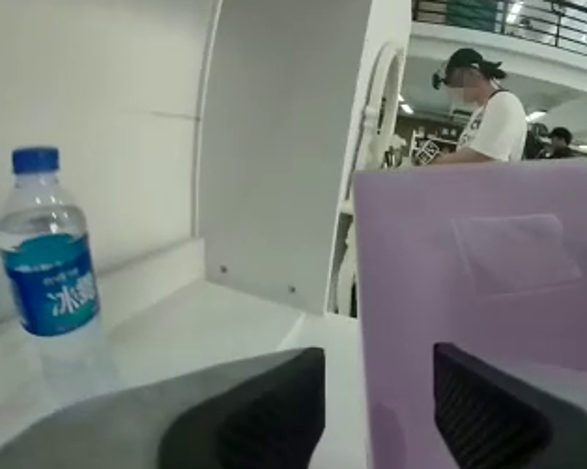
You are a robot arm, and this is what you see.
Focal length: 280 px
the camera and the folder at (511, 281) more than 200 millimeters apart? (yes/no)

no

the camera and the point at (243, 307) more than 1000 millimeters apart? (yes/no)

no

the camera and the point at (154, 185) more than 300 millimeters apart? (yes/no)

yes

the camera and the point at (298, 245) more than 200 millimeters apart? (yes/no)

yes

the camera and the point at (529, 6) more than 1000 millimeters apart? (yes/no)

yes

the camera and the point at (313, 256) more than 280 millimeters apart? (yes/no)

yes

